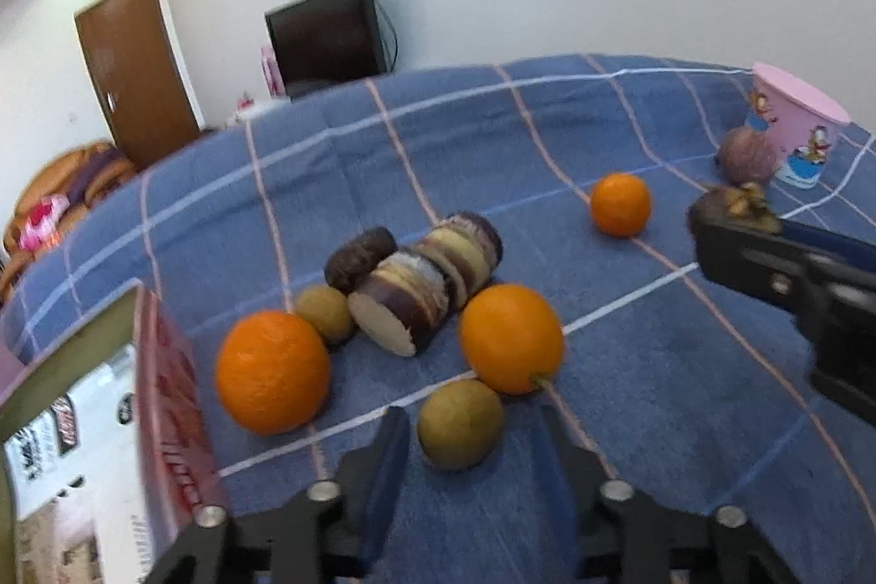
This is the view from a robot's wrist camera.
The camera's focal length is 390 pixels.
Operator: Suppose the image were accidentally flipped horizontally. Would the small yellow-green fruit at (461,422) then show up to the left or right of the orange at (274,359)?
Robot: Left
Operator: If the left and right halves of the photo were swapped, would the orange at (274,359) end up in the left half?
Robot: No
